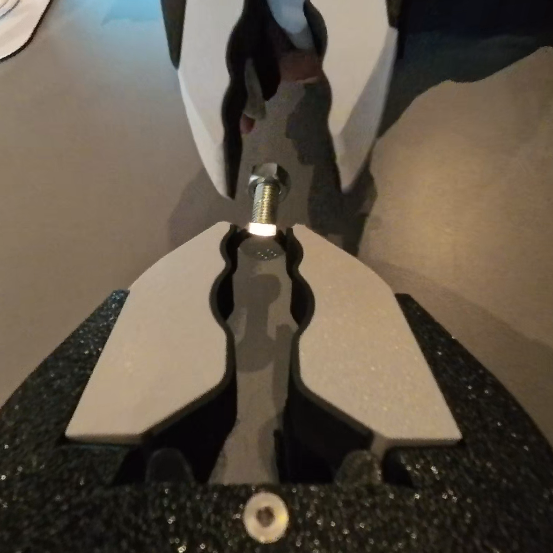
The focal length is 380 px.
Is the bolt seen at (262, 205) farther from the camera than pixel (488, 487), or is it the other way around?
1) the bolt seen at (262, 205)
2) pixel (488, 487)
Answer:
1) the bolt seen at (262, 205)
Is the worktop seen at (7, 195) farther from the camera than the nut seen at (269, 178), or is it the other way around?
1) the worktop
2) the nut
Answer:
1) the worktop
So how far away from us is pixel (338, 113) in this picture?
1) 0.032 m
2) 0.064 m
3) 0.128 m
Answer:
3) 0.128 m
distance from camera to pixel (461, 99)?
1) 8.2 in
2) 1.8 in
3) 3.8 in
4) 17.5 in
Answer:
1) 8.2 in
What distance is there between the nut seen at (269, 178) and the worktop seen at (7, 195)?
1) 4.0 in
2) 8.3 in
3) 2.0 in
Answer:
2) 8.3 in
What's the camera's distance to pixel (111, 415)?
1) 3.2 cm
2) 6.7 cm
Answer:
2) 6.7 cm
